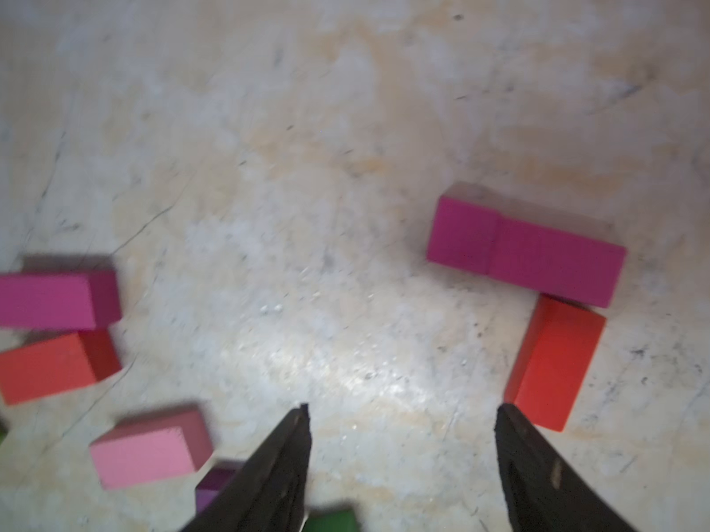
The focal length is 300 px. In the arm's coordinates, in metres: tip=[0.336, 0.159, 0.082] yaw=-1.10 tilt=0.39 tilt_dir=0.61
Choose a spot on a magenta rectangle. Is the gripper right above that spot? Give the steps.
Magenta rectangle: at (57, 302)
Spot straight below the gripper: (406, 348)
Gap right in the picture: about -0.193 m
Gap up in the picture: about 0.023 m
Picture right, in the arm's axes = (cos(yaw), sin(yaw)) = (cos(-1.10), sin(-1.10)) = (0.454, -0.891)
Picture up, in the arm's axes = (-sin(yaw), cos(yaw)) = (0.891, 0.454)
Move = gap right * picture right + gap up * picture up = -0.193 * (0.454, -0.891) + 0.023 * (0.891, 0.454) = (-0.067, 0.182) m
Goal = tip + move = (0.336, 0.159) + (-0.067, 0.182) = (0.269, 0.341) m
Length of the move = sqrt((-0.067)^2 + 0.182^2) = 0.194 m
Lined up (within 0.02 m)? 0.194 >= 0.02, so no
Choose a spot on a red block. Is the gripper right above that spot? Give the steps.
Red block: at (60, 364)
Spot straight below the gripper: (406, 348)
Gap right in the picture: about -0.195 m
Gap up in the picture: about -0.011 m
Picture right, in the arm's axes = (cos(yaw), sin(yaw)) = (cos(-1.10), sin(-1.10)) = (0.454, -0.891)
Picture up, in the arm's axes = (-sin(yaw), cos(yaw)) = (0.891, 0.454)
Move = gap right * picture right + gap up * picture up = -0.195 * (0.454, -0.891) + (-0.011) * (0.891, 0.454) = (-0.098, 0.169) m
Goal = tip + move = (0.336, 0.159) + (-0.098, 0.169) = (0.238, 0.328) m
Length of the move = sqrt((-0.098)^2 + 0.169^2) = 0.195 m
Lined up (within 0.02 m)? 0.195 >= 0.02, so no
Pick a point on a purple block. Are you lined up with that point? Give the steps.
Purple block: at (205, 486)
Spot straight below the gripper: (406, 348)
Gap right in the picture: about -0.118 m
Gap up in the picture: about -0.080 m
Picture right, in the arm's axes = (cos(yaw), sin(yaw)) = (cos(-1.10), sin(-1.10)) = (0.454, -0.891)
Picture up, in the arm's axes = (-sin(yaw), cos(yaw)) = (0.891, 0.454)
Move = gap right * picture right + gap up * picture up = -0.118 * (0.454, -0.891) + (-0.080) * (0.891, 0.454) = (-0.125, 0.069) m
Goal = tip + move = (0.336, 0.159) + (-0.125, 0.069) = (0.211, 0.228) m
Length of the move = sqrt((-0.125)^2 + 0.069^2) = 0.143 m
Lined up (within 0.02 m)? 0.143 >= 0.02, so no
